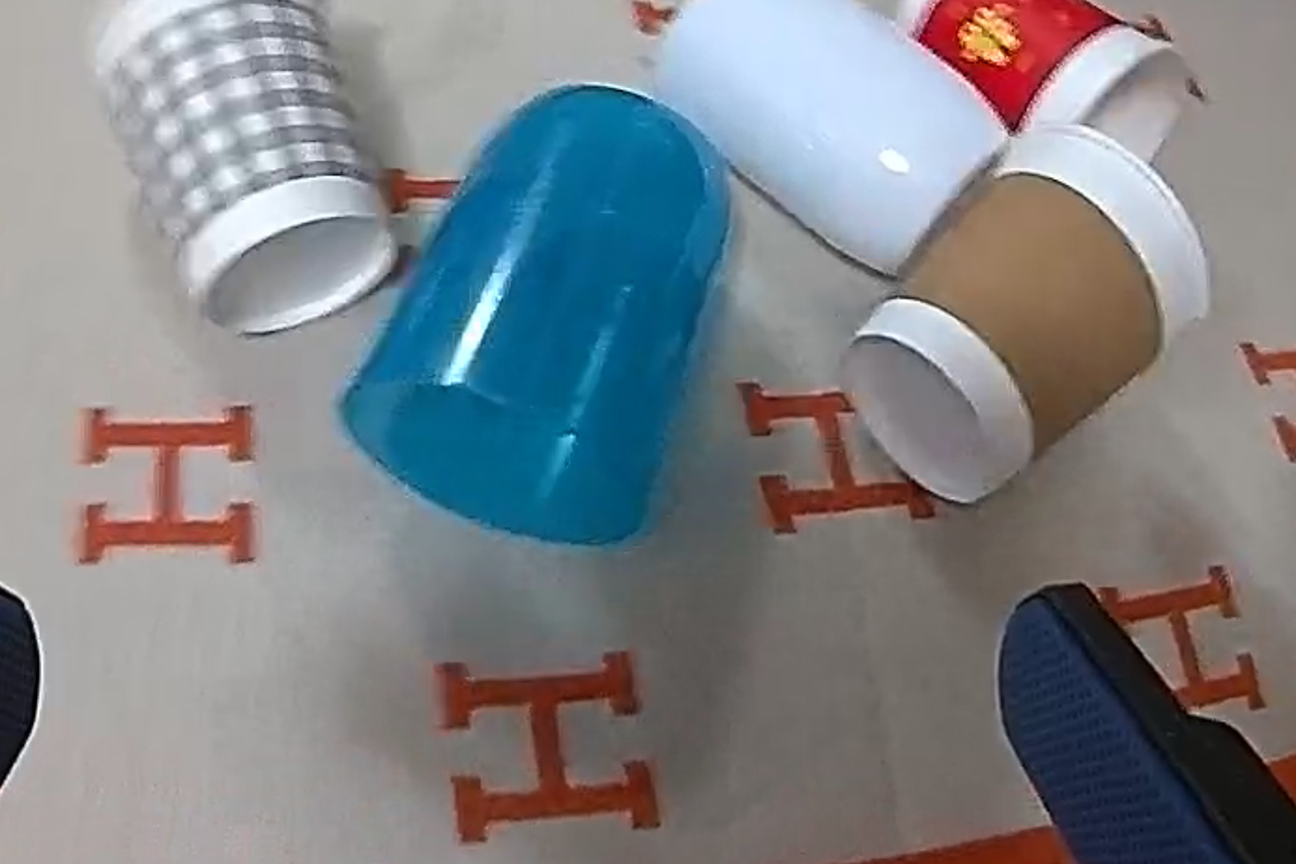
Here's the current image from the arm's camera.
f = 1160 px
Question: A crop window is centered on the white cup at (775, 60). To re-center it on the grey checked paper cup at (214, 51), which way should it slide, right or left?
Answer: left

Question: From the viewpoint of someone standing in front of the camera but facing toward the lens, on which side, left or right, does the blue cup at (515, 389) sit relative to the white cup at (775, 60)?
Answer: right

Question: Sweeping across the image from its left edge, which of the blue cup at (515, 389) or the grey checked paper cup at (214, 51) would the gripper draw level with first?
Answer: the grey checked paper cup

